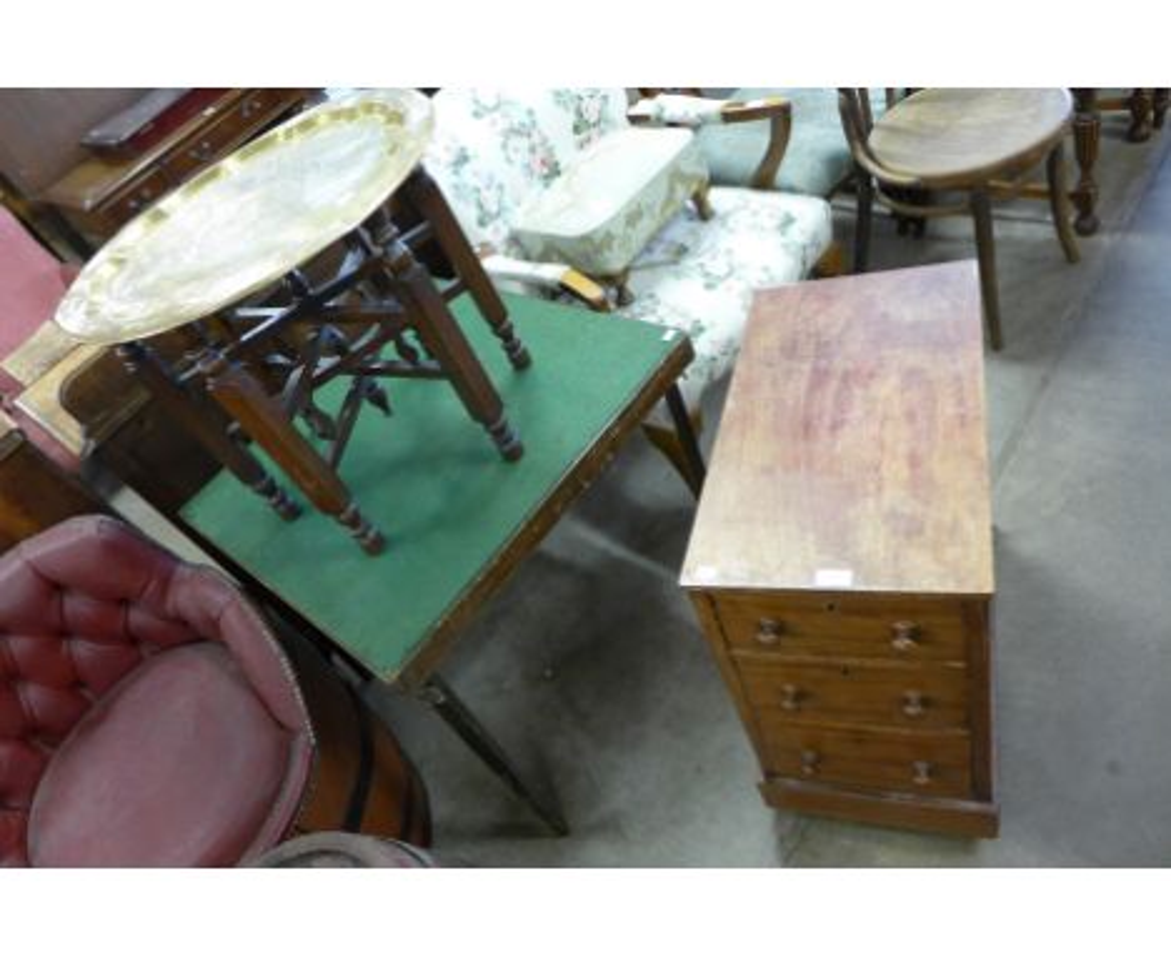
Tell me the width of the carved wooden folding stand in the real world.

0.48 m.

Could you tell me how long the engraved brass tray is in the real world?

0.58 m.

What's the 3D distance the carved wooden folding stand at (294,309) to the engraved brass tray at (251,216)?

0.15 m.

